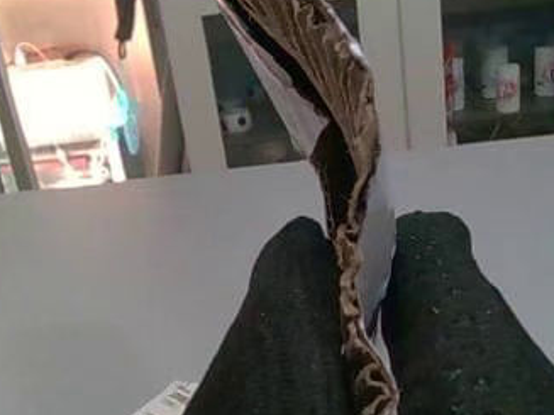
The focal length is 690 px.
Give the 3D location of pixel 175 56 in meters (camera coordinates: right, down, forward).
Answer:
(-0.147, -0.218, 0.998)

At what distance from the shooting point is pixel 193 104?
102.1 centimetres

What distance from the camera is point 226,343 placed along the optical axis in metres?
0.070

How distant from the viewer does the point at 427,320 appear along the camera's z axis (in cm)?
6.7

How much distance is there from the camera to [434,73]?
3.249ft

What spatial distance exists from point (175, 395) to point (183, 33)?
0.794 m

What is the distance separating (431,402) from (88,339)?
0.331 metres

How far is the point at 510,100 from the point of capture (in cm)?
101.4

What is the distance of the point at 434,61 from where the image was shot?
985 mm

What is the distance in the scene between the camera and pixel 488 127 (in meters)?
1.030

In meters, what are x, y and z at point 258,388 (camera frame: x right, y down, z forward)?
(-0.002, 0.016, 0.062)

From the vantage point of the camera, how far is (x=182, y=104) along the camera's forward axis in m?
1.021

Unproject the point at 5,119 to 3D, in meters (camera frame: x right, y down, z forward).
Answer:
(-0.547, -0.178, 1.403)

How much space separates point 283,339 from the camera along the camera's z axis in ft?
0.215
